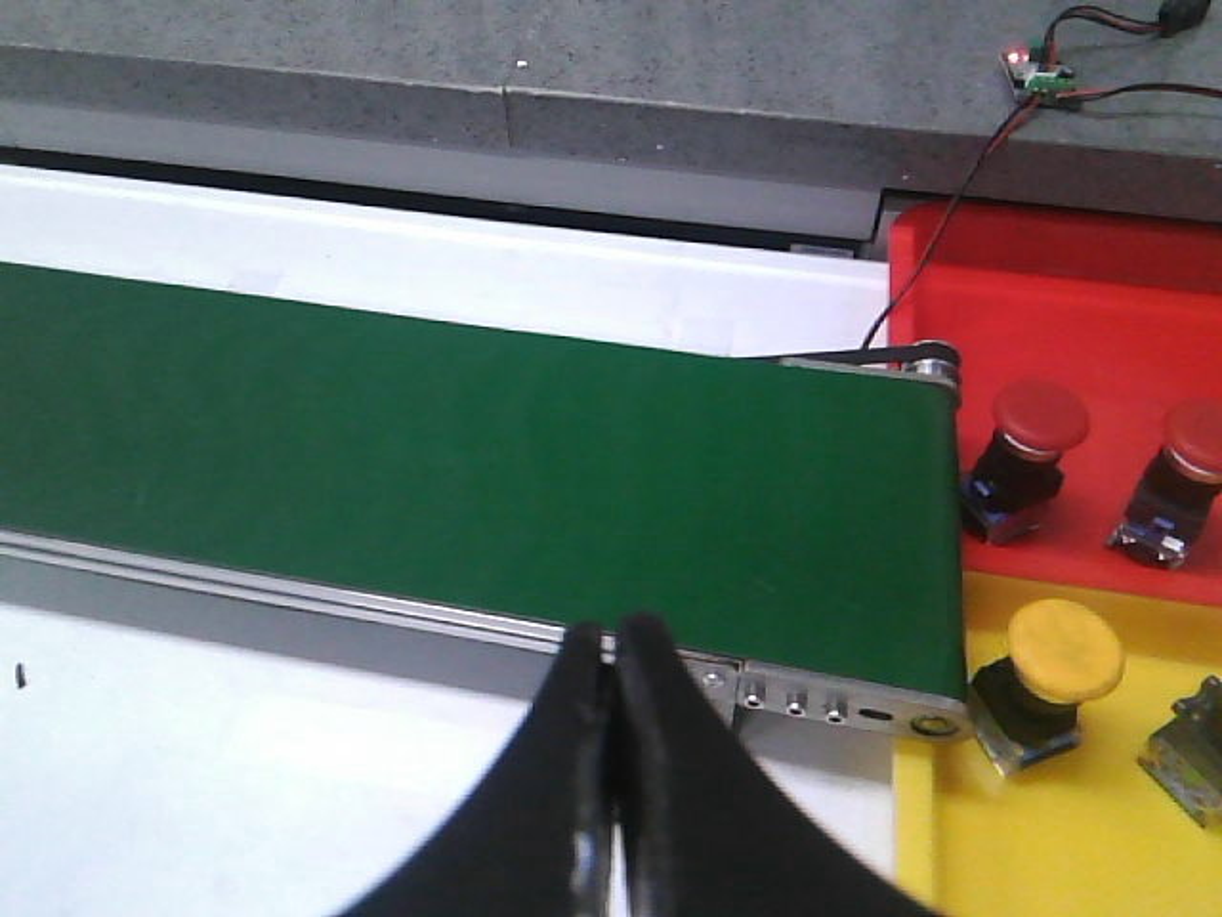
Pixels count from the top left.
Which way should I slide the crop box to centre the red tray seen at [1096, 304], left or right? Right
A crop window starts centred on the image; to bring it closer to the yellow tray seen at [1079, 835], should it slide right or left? Right
